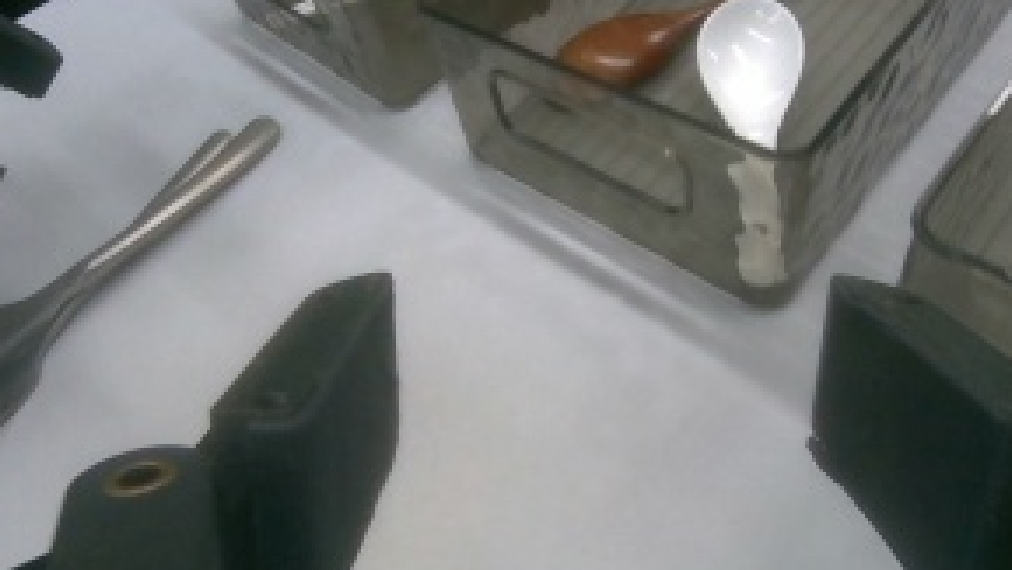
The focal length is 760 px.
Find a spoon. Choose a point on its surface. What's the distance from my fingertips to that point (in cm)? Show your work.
Where the fingertips would meet: at (598, 318), depth ≈ 11.2 cm
Spoon: at (754, 47), depth ≈ 30.9 cm
Ahead = object depth - fingertip depth = 30.9 - 11.2 = 19.7 cm
Right of the fingertips ≈ 7.9 cm
Down from the fingertips ≈ -9.9 cm
Distance = √(ahead² + right² + down²) = √(19.7² + 7.9² + (-9.9)²) = 23.4 cm
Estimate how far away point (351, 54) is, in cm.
34.0
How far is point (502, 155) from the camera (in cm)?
30.7
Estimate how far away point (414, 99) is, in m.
0.358
